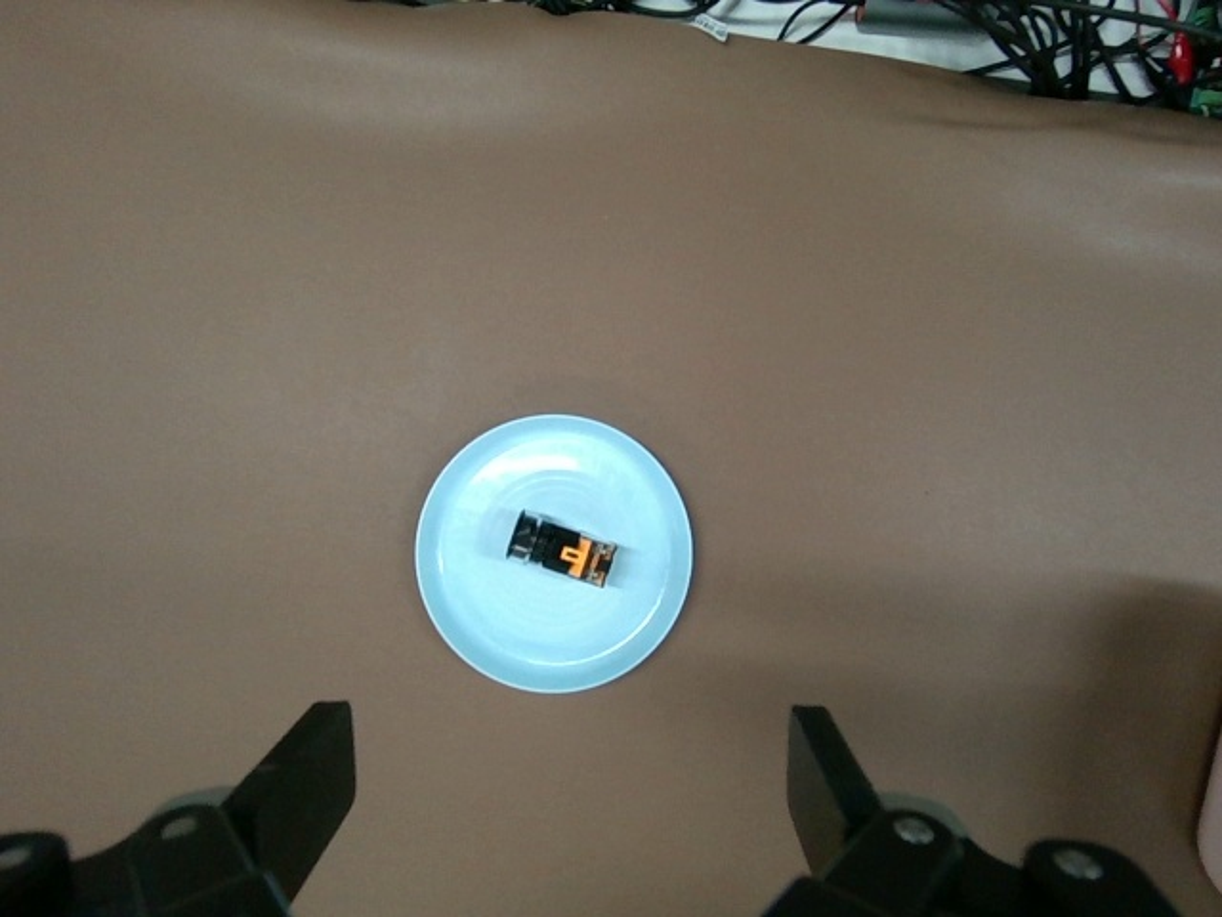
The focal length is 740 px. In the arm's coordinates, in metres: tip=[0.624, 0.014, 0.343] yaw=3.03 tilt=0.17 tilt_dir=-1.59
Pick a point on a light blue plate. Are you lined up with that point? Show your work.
Light blue plate: pixel (537, 629)
Spot straight below the gripper: (612, 600)
Gap right in the image ≈ -0.052 m
Gap up in the image ≈ -0.020 m
Image right, in the arm's axes = (cos(yaw), sin(yaw)) = (cos(3.03), sin(3.03)) = (-0.994, 0.111)
Image up, in the arm's axes = (-sin(yaw), cos(yaw)) = (-0.111, -0.994)
Move = gap right × image right + gap up × image up = -0.052 × (-0.994, 0.111) + (-0.020) × (-0.111, -0.994) = (0.054, 0.014) m
Target = tip + move = (0.624, 0.014) + (0.054, 0.014) = (0.678, 0.028) m
Length of the move = √(0.054² + 0.014²) = 0.056 m
Lined up (within 0.02 m)? 0.056 ≥ 0.02, so no
